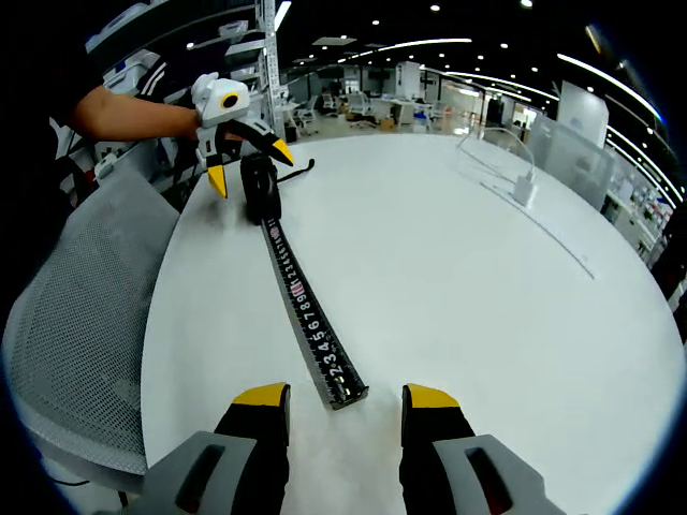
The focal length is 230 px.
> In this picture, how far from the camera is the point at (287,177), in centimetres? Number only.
37.7
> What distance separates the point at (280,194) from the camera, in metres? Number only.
0.342
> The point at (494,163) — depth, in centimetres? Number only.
48.5
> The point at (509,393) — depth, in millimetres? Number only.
125
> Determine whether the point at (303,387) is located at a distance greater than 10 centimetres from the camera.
Yes.
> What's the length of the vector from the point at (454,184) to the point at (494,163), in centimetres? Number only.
28.4
